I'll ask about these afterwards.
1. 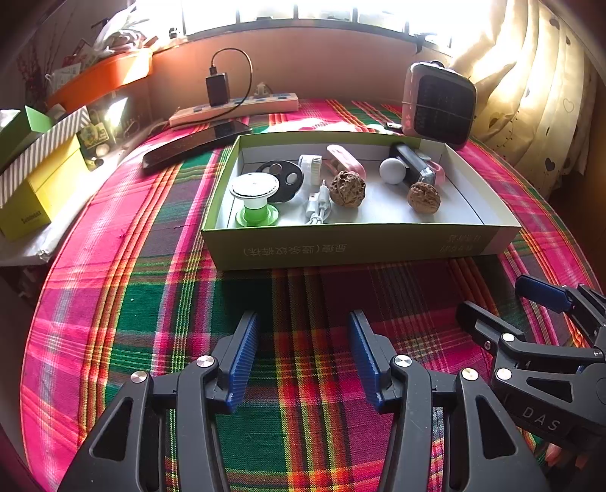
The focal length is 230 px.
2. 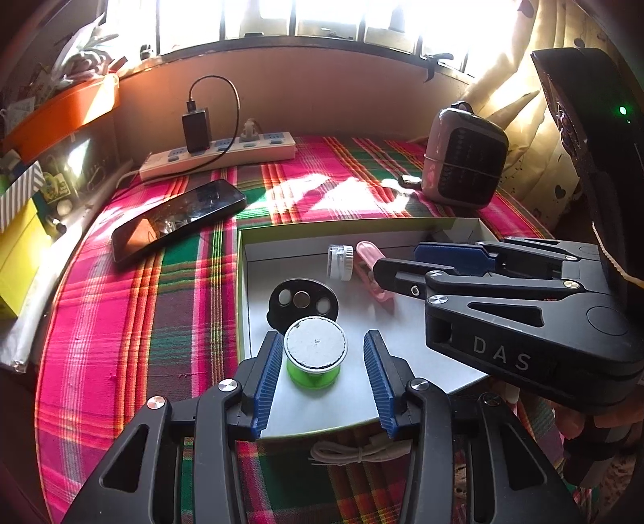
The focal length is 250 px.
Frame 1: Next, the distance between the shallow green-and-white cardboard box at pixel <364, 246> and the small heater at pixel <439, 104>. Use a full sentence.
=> distance from the shallow green-and-white cardboard box at pixel <364, 246> to the small heater at pixel <439, 104> is roughly 0.286m
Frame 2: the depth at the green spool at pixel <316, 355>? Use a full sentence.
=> Looking through the camera, the green spool at pixel <316, 355> is about 0.123m away.
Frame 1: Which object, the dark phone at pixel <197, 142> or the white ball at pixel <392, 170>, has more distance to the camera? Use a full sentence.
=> Given the dark phone at pixel <197, 142> and the white ball at pixel <392, 170>, the farther one from the lens is the dark phone.
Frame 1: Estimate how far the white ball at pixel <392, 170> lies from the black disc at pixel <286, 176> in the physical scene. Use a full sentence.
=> The distance of the black disc at pixel <286, 176> from the white ball at pixel <392, 170> is about 0.104m.
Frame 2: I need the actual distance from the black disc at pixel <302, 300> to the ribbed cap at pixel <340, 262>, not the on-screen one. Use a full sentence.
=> The direct distance between the black disc at pixel <302, 300> and the ribbed cap at pixel <340, 262> works out to 0.046m.
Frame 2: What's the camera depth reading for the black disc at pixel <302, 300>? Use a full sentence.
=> The z-distance from the camera to the black disc at pixel <302, 300> is 0.153m.
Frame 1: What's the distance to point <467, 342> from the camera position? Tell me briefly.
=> Point <467, 342> appears at a camera distance of 0.114m.
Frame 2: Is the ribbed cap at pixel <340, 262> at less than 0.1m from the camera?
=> No.
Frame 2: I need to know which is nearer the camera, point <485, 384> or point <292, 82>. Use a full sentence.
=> From the camera's viewpoint, the closer of point <485, 384> and point <292, 82> is point <485, 384>.
